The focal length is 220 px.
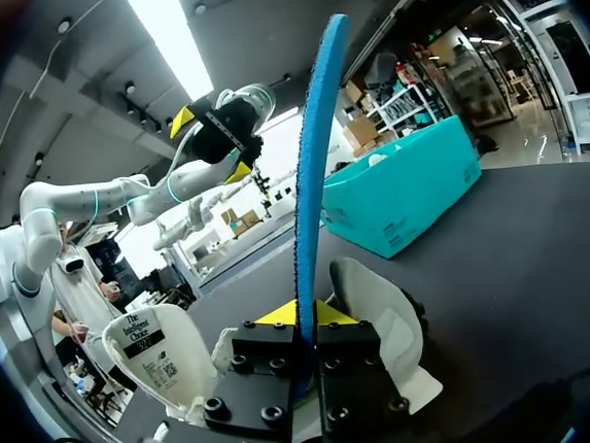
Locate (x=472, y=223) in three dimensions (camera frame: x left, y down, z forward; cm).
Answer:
(-25.8, 0.2, 23.8)

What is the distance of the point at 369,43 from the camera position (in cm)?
285.4

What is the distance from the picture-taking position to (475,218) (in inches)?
9.40

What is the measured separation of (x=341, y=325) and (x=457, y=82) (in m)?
5.687

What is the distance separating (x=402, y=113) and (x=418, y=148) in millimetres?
3524

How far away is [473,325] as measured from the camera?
0.122 m

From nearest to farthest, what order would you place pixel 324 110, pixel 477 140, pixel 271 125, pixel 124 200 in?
pixel 324 110
pixel 124 200
pixel 477 140
pixel 271 125

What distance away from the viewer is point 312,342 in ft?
0.288

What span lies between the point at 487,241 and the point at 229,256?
1678 millimetres

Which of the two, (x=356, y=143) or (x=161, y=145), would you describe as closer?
(x=356, y=143)

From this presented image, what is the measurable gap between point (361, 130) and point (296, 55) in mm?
2709

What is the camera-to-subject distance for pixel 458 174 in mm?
313

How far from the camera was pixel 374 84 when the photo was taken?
9.523 feet

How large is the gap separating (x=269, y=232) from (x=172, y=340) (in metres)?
1.431

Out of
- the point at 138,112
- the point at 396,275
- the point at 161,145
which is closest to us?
the point at 396,275

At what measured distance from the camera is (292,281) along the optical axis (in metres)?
0.471

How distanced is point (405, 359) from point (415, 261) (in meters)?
0.193

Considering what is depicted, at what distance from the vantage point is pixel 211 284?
1167mm

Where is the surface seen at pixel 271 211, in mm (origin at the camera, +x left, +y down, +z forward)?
(230, -95, 2093)

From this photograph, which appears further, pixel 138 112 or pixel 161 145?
pixel 161 145

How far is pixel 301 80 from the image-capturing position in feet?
14.762

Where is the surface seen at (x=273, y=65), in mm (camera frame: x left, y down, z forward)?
(494, -3202, 3599)

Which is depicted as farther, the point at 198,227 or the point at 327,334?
the point at 198,227
